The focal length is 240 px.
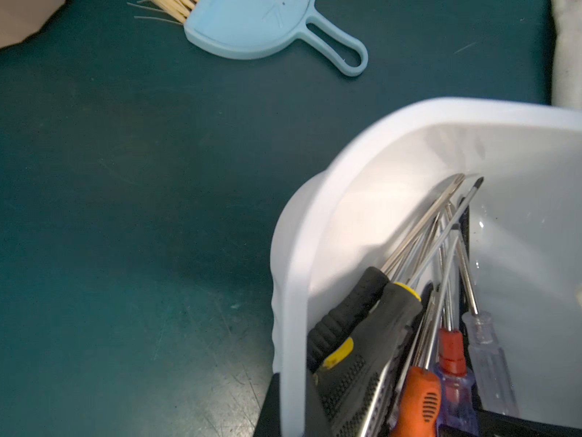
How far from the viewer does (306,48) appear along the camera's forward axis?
0.182 meters

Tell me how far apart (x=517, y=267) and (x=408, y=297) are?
0.081 metres

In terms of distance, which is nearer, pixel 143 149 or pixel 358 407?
pixel 358 407

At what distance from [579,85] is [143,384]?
1.244 feet

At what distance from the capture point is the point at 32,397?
14.3 centimetres

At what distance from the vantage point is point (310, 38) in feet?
0.586

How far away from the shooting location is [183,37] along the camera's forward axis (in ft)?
0.560

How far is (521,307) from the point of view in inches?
5.48

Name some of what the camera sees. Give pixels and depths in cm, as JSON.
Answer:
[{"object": "storage box", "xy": [437, 110], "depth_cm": 7.4}]

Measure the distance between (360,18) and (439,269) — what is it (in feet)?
0.591

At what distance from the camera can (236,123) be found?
0.563ft

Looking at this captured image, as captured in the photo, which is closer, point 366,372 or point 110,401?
point 366,372

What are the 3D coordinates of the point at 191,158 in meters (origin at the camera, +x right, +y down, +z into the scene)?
(-0.067, -0.037, 0.166)

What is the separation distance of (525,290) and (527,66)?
183 millimetres

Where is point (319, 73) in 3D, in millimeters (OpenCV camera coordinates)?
(21, -99, 183)

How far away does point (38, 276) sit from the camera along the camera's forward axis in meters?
0.149

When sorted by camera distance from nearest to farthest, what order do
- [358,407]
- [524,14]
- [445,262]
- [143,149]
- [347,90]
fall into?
1. [358,407]
2. [445,262]
3. [143,149]
4. [347,90]
5. [524,14]

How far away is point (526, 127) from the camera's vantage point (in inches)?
3.19
